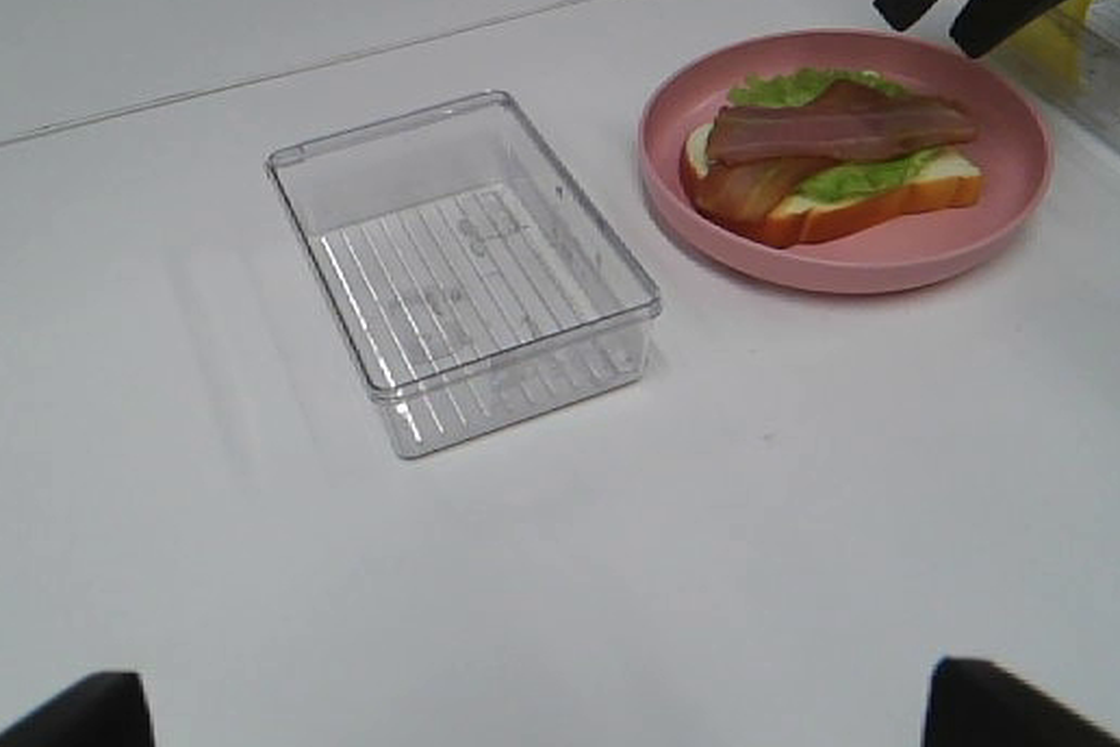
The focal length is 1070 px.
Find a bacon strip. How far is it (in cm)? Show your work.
Pixel: (854, 124)
Opposite edges: (714, 124), (970, 119)
Span in pixels = √((970 − 714)² + (124 − 119)²) = 256 px
Real span ≈ 13.3 cm
Distance from the camera = focal length × real span / span in pixels = 1070 × 13.3 / 256 = 55.6 cm
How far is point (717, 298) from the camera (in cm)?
53.1
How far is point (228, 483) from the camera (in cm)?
46.9
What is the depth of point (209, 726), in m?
0.39
